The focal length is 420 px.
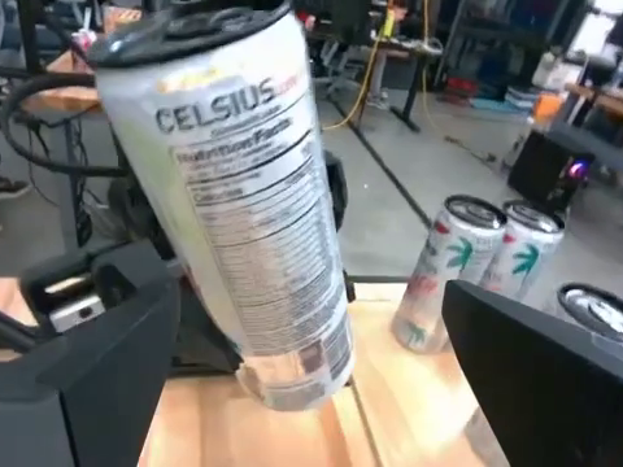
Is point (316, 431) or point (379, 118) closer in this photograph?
point (316, 431)

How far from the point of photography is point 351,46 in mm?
3768

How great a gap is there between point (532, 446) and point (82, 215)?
5.505ft

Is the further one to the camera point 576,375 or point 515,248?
point 515,248

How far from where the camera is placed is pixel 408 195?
301.7 cm

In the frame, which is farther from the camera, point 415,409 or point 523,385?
point 415,409

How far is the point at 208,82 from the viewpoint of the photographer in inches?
3.67

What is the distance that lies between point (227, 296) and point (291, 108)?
0.205ft

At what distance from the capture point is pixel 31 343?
0.435 metres

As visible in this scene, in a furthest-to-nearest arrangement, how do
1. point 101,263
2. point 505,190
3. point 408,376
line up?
point 505,190, point 408,376, point 101,263

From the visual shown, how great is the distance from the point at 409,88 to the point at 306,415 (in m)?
4.415

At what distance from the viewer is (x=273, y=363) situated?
0.150 metres

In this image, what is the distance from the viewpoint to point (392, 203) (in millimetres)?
2904

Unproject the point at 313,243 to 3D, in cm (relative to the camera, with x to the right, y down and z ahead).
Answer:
(0.0, 0.3, 13.3)

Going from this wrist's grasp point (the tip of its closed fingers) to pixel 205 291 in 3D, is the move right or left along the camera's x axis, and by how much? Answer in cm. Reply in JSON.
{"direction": "left", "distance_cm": 3.8}

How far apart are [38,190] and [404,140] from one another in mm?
3032

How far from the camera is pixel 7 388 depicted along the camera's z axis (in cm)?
5.4

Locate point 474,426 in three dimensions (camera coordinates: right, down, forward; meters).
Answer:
(0.133, 0.158, 0.355)

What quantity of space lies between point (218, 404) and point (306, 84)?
471 mm

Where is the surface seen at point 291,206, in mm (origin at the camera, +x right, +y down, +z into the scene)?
(-6, -8, 120)

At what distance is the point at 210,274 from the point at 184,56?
0.064 metres

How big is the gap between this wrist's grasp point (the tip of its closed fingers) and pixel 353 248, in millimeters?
2252

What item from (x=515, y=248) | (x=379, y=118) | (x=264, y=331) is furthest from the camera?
(x=379, y=118)

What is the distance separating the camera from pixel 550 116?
3597mm

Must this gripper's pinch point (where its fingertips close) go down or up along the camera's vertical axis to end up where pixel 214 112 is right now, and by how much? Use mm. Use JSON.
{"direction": "up", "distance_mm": 46}

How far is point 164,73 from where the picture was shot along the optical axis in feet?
0.304

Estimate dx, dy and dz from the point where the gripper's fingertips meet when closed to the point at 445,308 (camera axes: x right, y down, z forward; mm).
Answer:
(32, 2, 2)
